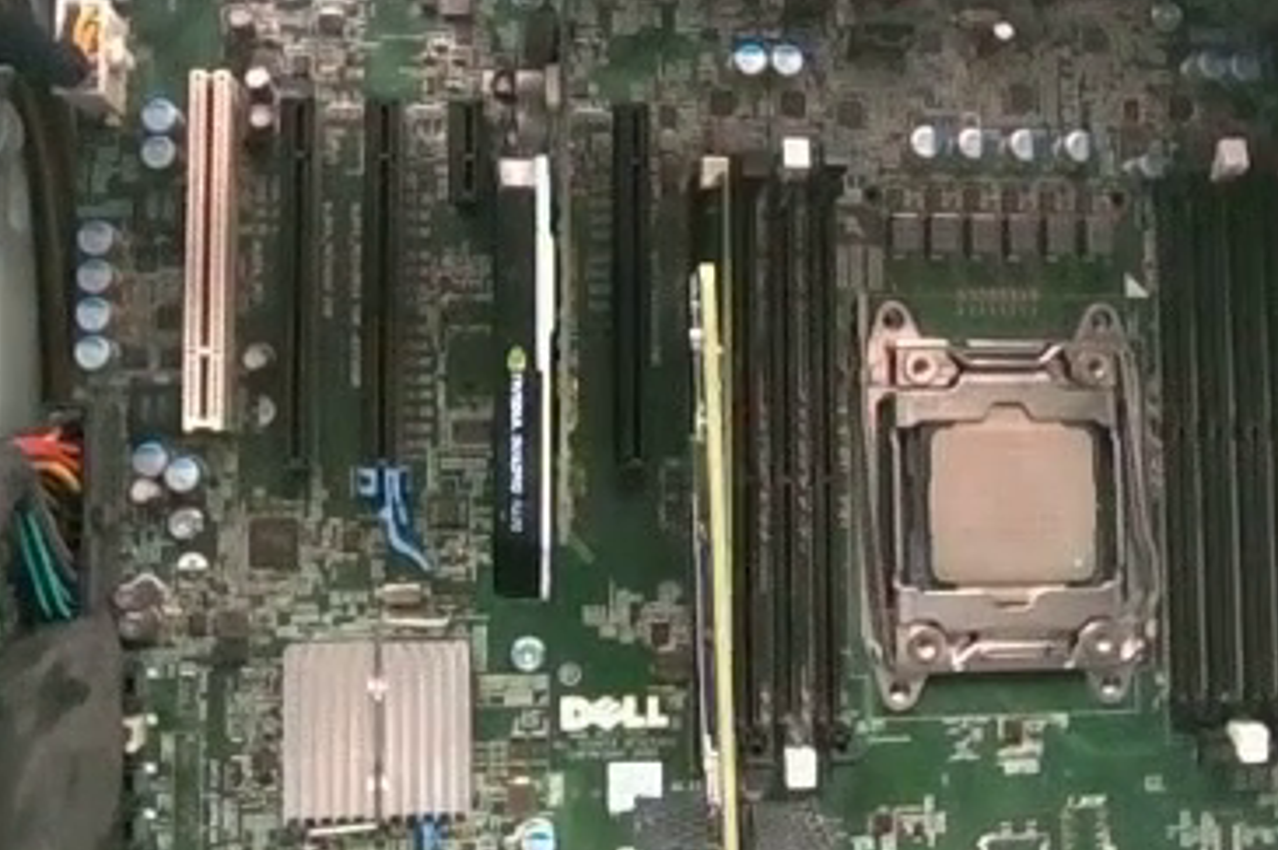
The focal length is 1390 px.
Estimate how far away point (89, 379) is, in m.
0.330
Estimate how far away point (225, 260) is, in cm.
32.7
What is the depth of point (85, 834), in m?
0.280
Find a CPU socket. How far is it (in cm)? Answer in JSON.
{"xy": [1006, 557], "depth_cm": 34.8}
